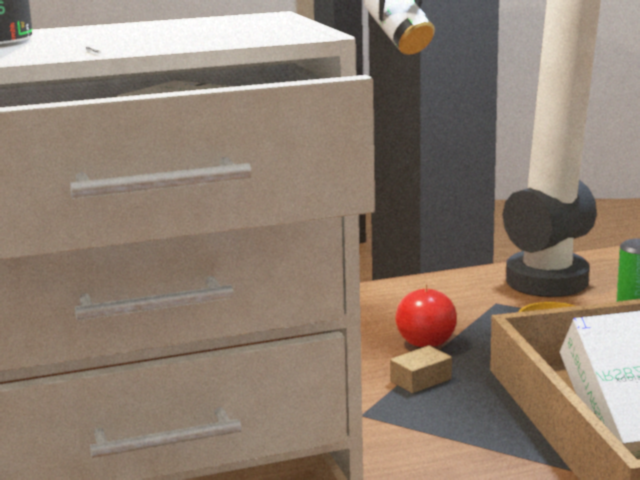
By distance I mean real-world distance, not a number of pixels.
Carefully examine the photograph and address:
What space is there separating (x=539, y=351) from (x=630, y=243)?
19.2cm

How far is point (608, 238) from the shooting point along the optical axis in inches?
157.12

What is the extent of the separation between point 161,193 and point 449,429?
1.984ft

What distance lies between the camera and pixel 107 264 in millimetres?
867

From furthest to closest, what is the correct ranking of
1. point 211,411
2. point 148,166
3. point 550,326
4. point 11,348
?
1. point 550,326
2. point 211,411
3. point 11,348
4. point 148,166

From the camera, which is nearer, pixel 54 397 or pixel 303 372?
pixel 54 397

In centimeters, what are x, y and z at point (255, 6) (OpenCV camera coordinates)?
(-24.9, -90.0, 429.4)

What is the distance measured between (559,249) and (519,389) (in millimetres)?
383

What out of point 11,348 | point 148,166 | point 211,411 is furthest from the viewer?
point 211,411

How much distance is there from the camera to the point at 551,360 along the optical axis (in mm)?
1411

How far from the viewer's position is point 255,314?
0.920 meters

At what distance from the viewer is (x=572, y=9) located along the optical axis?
4.942 ft

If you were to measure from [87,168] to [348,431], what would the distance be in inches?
14.67

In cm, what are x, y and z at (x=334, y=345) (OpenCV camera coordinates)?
(1.2, 9.0, 95.1)

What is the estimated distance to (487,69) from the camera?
2.557 m

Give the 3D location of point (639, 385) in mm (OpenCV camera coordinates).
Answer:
(333, 152, 1163)

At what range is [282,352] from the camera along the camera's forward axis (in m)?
0.938

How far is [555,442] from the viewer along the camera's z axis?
121.5 cm

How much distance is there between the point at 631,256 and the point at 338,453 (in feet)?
1.889

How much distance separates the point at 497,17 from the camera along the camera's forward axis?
2525mm

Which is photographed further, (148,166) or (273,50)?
(273,50)

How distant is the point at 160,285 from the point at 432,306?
62.4 cm

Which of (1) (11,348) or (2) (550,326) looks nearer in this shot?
(1) (11,348)
